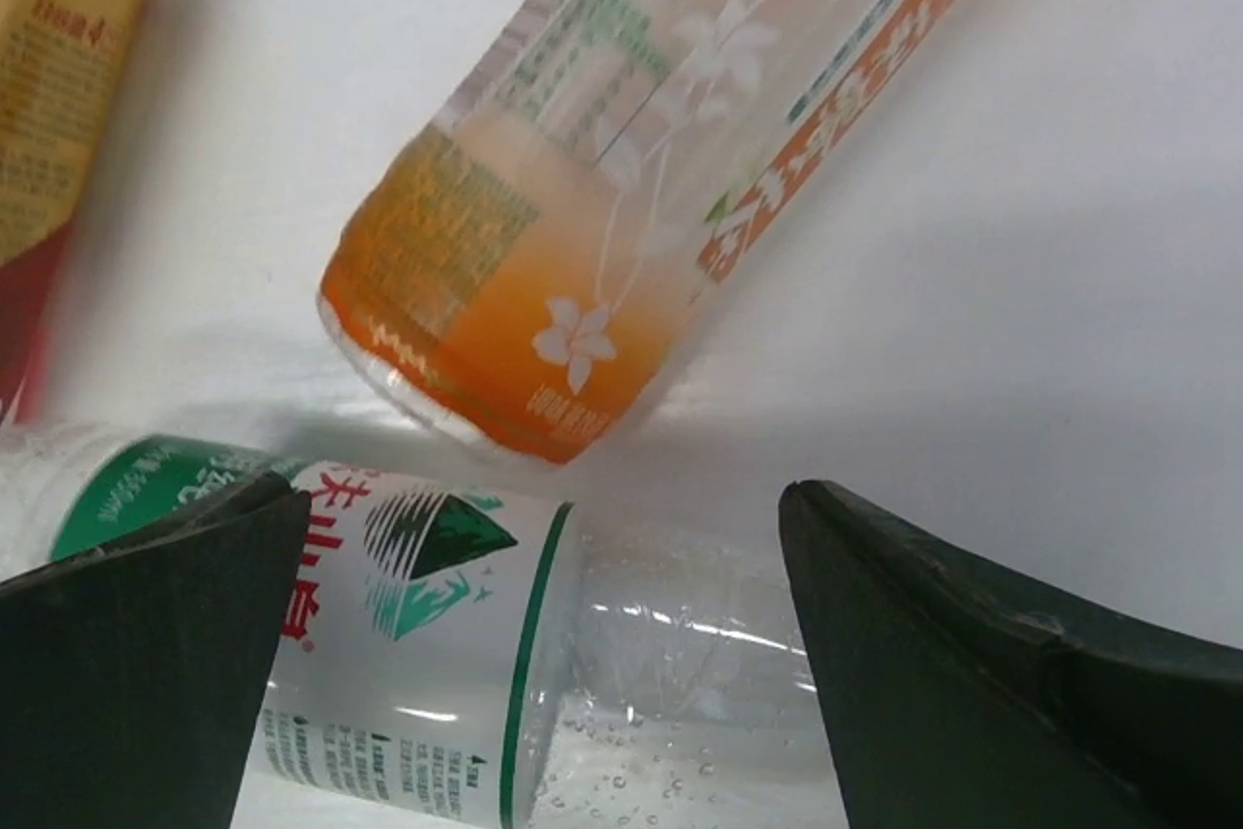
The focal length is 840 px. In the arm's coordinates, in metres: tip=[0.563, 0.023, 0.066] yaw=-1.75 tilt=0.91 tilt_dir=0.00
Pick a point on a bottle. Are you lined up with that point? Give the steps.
Bottle: pixel (539, 682)
Going straight down, the gripper lands at: (585, 469)
Error right in the image ≈ 0.003 m
Error up in the image ≈ -0.030 m
Image right, in the arm's axes = (cos(yaw), sin(yaw)) = (cos(-1.75), sin(-1.75)) = (-0.178, -0.984)
Image up, in the arm's axes = (-sin(yaw), cos(yaw)) = (0.984, -0.178)
Move = error right * image right + error up * image up = 0.003 * (-0.178, -0.984) + (-0.030) * (0.984, -0.178) = (-0.030, 0.002) m
Goal = tip + move = (0.563, 0.023) + (-0.030, 0.002) = (0.533, 0.025) m
Length of the move = sqrt((-0.030)^2 + 0.002^2) = 0.030 m
Lined up (within 0.02 m)? 0.030 >= 0.02, so no
